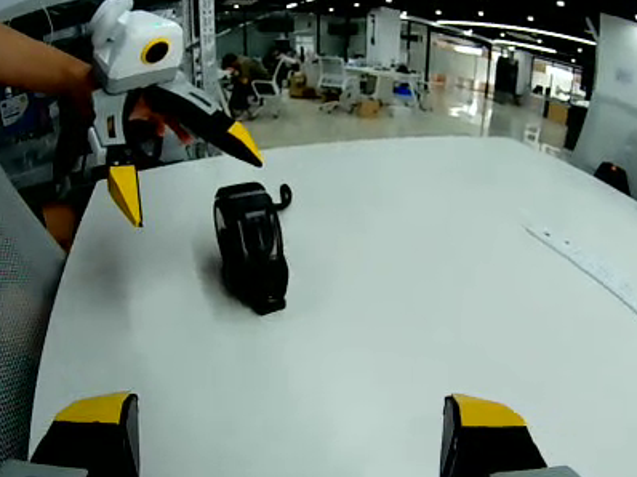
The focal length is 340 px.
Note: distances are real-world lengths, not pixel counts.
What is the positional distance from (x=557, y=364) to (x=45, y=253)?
1.711 ft

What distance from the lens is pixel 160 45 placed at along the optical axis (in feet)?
0.752

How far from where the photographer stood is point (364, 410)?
7.64 inches

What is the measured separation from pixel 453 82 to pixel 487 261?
556.1 cm

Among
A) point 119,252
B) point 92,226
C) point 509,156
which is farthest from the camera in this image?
point 509,156

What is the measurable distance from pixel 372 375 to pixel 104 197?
47.2 centimetres

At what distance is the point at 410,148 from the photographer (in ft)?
2.355

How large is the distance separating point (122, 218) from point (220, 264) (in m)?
0.192

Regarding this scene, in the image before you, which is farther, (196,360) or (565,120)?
(565,120)

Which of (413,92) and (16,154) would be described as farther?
(413,92)

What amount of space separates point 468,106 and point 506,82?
1.100m

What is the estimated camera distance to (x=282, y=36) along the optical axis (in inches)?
193.56

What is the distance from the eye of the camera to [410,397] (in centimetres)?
20.2

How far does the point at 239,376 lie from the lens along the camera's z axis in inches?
8.33

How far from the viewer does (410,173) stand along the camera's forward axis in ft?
1.856

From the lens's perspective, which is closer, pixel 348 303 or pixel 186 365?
pixel 186 365

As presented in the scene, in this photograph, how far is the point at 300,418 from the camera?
18.8cm

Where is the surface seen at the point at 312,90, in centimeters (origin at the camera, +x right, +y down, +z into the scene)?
(-5.5, -217.8, 466.1)

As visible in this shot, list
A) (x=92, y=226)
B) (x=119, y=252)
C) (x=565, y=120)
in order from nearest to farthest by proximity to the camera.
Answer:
(x=119, y=252), (x=92, y=226), (x=565, y=120)

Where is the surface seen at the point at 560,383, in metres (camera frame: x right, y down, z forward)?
(0.194, 0.114, 0.199)

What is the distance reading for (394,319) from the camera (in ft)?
0.874

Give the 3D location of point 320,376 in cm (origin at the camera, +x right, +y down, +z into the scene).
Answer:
(0.3, 9.4, 21.6)

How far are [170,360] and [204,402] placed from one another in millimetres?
46
